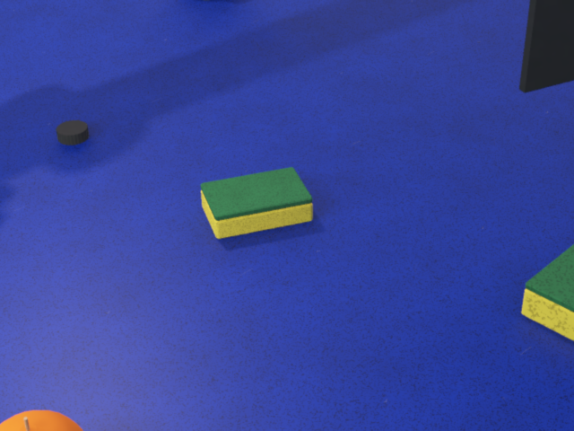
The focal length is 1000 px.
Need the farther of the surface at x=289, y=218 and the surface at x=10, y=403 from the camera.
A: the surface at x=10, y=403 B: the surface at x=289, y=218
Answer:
B
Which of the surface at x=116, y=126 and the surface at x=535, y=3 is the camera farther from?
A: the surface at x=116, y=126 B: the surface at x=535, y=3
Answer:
A
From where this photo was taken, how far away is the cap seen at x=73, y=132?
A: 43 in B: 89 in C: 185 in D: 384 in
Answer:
A
